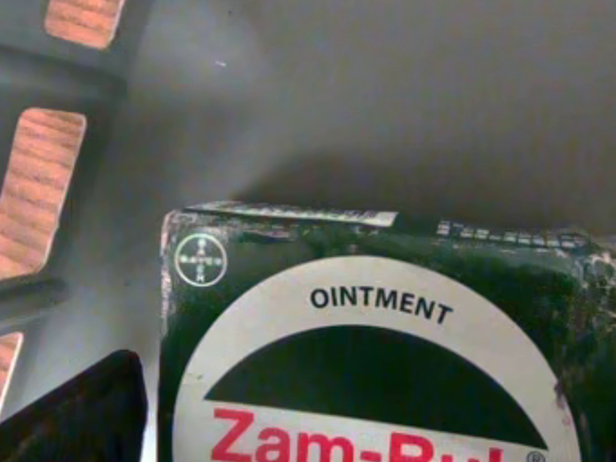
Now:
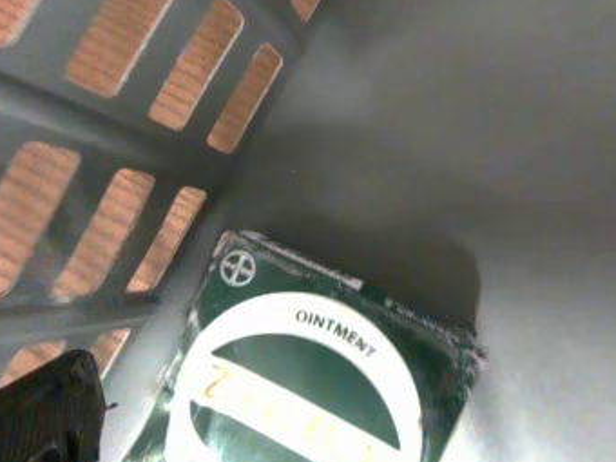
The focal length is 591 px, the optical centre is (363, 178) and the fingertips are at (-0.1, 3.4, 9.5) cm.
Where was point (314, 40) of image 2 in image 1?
out of view
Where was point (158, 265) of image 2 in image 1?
[33, 235]
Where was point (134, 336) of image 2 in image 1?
[34, 341]
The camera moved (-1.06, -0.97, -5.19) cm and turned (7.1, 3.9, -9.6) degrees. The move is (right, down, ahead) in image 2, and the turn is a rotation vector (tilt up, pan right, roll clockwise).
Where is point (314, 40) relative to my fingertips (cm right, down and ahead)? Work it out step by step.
Same point in image 1: out of view, so can't triangulate
Depth by eye ≈ 15.0 cm
Right of the camera = (x − centre x) × depth ÷ focal length = (314 − 363) × 15.0 ÷ 591 = -1.2 cm
Down from the camera = (y − centre y) × depth ÷ focal length = (40 − 178) × 15.0 ÷ 591 = -3.5 cm
Offset = (right, down, depth) − fingertips = (-1.2, -3.5, 15.0) − (-0.1, 3.4, 9.5) = (-1.1, -6.9, 5.5) cm
Between the fingers? no
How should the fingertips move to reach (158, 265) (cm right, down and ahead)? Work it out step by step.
Same point in image 1: (33, 235)
Lens distortion: small
Without the rotation = (33, 235) rotated by (-7.1, -3.9, 9.6) degrees = (-39, 251)
Disparity in x = -39 − 158 = -197 px
Pixels from centre = -39 − 363 = -402 px
Depth = (focal length × move right − pixels from centre × move ahead) ÷ disparity = (591 × (-1.06) − (-402) × (-5.19)) ÷ (-197) = (-626.46 − 2086.38) ÷ (-197) = -2712.84 ÷ (-197) = 13.8 cm
Right of the camera = (x − centre x) × depth ÷ focal length = (158 − 363) × 13.8 ÷ 591 = -4.8 cm
Down from the camera = (y − centre y) × depth ÷ focal length = (265 − 178) × 13.8 ÷ 591 = 2.0 cm
Offset = (right, down, depth) − fingertips = (-4.8, 2.0, 13.8) − (-0.1, 3.4, 9.5) = (-4.7, -1.4, 4.3) cm
Between the fingers? no
